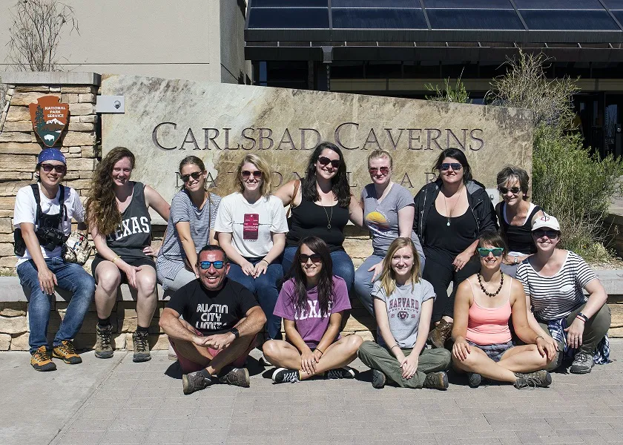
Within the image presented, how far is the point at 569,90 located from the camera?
9789mm

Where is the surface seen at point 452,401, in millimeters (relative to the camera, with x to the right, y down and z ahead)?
(861, 1097, 4258)

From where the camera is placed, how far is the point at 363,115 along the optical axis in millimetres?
6844

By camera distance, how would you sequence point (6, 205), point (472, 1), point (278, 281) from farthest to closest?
point (472, 1), point (6, 205), point (278, 281)

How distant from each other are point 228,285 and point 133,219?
116 cm

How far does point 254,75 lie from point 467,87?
16.6 ft

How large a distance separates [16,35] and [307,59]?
503 cm

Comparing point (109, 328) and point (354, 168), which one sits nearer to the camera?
point (109, 328)

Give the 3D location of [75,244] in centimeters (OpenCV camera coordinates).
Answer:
(-178, 16, 523)

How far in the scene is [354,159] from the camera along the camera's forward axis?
22.5 ft

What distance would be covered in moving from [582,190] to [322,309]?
13.7 ft

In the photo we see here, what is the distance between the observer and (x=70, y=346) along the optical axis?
16.7 ft

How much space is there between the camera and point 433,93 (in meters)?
15.4

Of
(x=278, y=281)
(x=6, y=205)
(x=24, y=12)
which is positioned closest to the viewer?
(x=278, y=281)

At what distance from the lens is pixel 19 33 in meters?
11.1

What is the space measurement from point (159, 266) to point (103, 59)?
293 inches

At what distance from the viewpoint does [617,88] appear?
16.2m

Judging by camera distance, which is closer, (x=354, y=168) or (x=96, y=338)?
(x=96, y=338)

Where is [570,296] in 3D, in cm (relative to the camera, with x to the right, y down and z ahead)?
(180, 51, 484)

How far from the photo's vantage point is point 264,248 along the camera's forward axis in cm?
526

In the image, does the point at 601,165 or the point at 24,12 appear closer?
the point at 601,165

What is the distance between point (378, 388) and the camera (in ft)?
14.8

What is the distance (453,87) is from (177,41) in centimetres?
625
